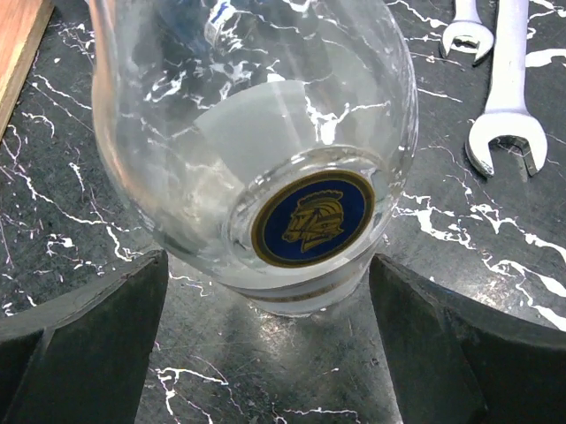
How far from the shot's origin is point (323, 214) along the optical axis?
83 millimetres

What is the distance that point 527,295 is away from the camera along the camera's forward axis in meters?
0.202

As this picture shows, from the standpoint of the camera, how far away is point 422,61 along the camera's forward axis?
0.859 ft

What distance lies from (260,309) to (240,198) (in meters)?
0.149

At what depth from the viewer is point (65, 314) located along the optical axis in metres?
0.084

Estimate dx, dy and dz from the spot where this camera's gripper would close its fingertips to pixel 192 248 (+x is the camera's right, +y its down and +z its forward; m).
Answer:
(-0.016, -0.010, -0.056)

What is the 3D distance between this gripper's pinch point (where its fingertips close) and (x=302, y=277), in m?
0.051

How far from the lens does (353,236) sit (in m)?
0.093

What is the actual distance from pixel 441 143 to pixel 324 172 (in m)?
0.189

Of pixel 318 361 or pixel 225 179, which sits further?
pixel 318 361

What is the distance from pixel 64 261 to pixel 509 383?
25.2 cm

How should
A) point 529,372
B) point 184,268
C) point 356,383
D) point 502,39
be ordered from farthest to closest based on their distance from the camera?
1. point 502,39
2. point 184,268
3. point 356,383
4. point 529,372

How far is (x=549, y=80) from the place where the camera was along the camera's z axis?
24.5 centimetres

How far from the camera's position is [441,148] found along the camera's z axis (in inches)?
9.34

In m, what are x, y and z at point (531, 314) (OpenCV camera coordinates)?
(0.129, 0.053, 0.198)

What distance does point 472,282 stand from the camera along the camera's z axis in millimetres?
207

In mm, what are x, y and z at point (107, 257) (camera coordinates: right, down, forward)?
(-111, 29, 238)

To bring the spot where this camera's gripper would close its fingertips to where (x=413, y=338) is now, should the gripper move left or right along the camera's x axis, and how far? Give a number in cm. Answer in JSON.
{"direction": "right", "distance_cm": 4.2}

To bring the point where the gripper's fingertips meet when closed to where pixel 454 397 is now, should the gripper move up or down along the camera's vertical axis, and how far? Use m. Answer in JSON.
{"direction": "down", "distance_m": 0.021}

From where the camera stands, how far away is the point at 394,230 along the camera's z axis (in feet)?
0.729

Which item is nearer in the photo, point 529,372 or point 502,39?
point 529,372

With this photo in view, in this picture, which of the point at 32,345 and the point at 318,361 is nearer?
the point at 32,345

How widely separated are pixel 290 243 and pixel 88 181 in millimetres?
222

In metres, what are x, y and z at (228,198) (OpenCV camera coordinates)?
(-0.011, -0.003, 0.079)

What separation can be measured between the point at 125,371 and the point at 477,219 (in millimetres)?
196

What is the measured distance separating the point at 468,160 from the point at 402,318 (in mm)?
155

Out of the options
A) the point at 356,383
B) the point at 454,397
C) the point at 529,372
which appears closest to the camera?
the point at 529,372
